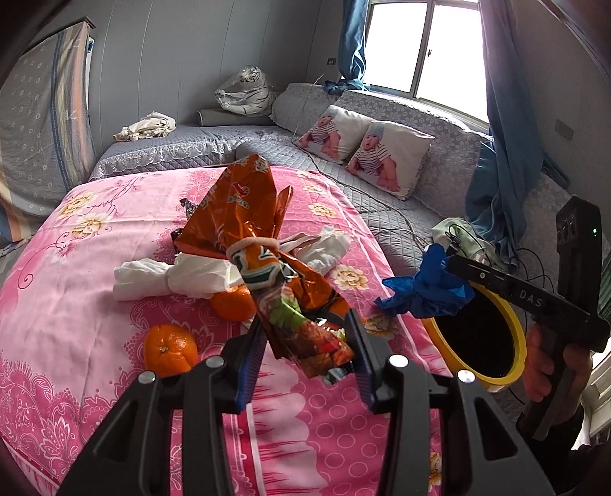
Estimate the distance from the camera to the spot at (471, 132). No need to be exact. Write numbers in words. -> eighty-three centimetres
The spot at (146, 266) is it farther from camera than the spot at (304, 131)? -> nope
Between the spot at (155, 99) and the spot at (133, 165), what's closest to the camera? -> the spot at (133, 165)
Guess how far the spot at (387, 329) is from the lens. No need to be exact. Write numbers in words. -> twenty-four centimetres
